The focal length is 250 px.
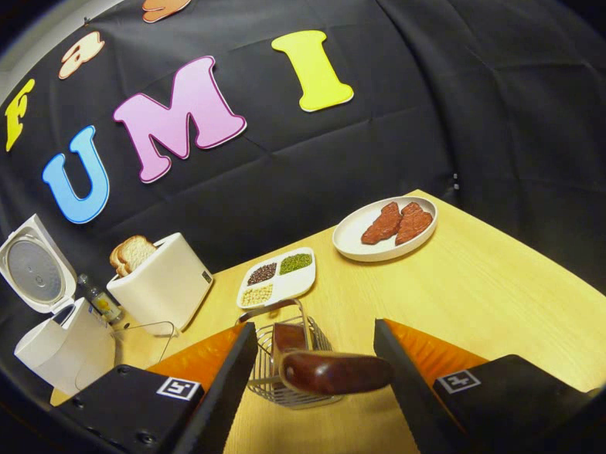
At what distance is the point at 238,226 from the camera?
0.689 meters

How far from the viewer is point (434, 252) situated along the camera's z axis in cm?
34.0

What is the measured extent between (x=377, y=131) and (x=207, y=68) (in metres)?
0.537

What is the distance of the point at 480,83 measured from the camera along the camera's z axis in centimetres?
43.0

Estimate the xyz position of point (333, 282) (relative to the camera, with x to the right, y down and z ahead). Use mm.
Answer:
(48, 102, 387)

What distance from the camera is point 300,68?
1.820 feet

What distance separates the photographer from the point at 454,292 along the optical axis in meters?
0.256

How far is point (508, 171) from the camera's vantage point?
0.504 metres

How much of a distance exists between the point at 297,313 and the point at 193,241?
0.475 m

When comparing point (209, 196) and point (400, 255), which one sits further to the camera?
point (209, 196)

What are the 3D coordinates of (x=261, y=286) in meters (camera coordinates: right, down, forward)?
(-0.077, 0.127, 0.447)

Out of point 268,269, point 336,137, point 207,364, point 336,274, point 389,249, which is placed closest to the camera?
point 207,364

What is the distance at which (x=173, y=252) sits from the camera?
47.5cm

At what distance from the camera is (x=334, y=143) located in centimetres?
63.7

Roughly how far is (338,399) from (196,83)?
80.5cm

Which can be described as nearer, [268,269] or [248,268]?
[268,269]

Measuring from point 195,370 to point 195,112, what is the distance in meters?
0.690

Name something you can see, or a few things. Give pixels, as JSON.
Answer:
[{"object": "wooden spoon", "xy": [336, 372]}, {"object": "chopstick holder", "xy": [278, 376]}]
